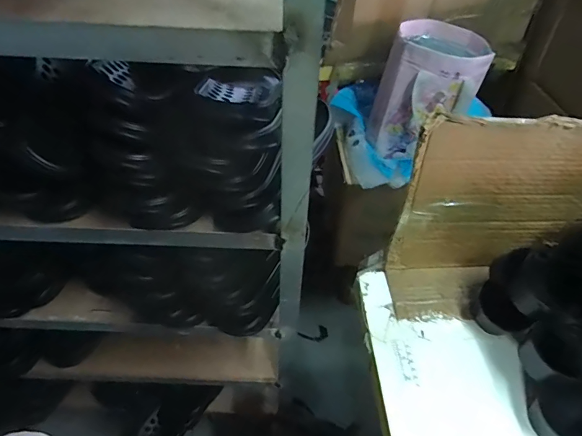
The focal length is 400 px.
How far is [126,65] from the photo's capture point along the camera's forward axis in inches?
18.61

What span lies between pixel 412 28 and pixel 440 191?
495 mm

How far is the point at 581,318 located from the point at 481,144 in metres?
0.235

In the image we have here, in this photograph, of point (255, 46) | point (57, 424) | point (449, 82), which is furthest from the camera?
point (57, 424)

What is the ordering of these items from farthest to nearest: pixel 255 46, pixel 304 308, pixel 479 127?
pixel 304 308 → pixel 479 127 → pixel 255 46

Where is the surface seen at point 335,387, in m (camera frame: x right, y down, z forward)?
(0.129, 0.495, 1.181)

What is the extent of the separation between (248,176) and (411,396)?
0.325 meters

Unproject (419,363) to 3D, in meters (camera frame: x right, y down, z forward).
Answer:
(0.161, 0.183, 0.508)

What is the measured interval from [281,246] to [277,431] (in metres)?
0.763

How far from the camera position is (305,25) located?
0.297 metres

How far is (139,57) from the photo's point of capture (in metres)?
0.320

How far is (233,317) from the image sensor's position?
61.8 centimetres

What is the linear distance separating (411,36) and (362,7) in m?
0.122

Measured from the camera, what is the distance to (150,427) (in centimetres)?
91.0

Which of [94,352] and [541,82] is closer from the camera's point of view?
[94,352]

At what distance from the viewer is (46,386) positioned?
86.2 cm

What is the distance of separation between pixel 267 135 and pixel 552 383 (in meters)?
0.430

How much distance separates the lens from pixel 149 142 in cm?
43.6

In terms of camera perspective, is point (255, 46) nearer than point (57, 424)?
Yes

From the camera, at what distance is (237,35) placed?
306mm

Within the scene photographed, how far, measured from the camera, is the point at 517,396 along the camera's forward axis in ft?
1.589

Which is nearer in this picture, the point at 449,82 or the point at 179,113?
the point at 179,113

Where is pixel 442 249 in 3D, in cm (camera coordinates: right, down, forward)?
(22.1, 4.6, 58.8)
